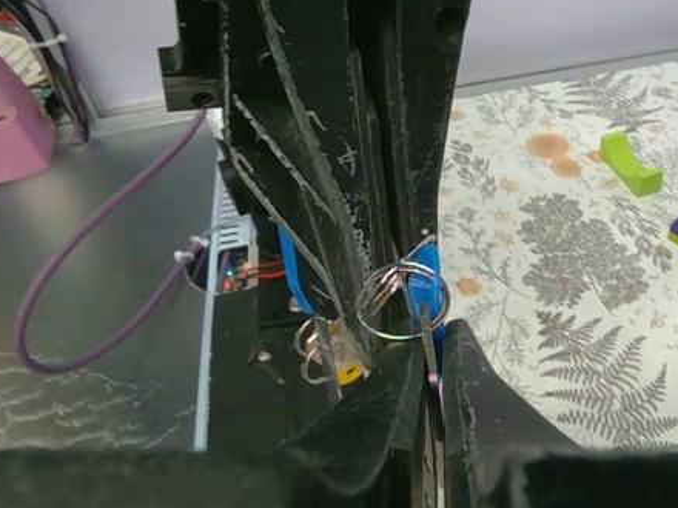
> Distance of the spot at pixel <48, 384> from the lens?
It's roughly 0.589 m from the lens.
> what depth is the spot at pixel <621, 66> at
Approximately 0.769 m.
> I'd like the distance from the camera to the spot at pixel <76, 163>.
0.818 m or so.
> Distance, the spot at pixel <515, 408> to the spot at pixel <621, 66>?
Best guess: 0.791 m.
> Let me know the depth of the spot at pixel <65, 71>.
Close to 0.825 m.
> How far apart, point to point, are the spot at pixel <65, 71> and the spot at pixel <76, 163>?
I get 0.109 m.
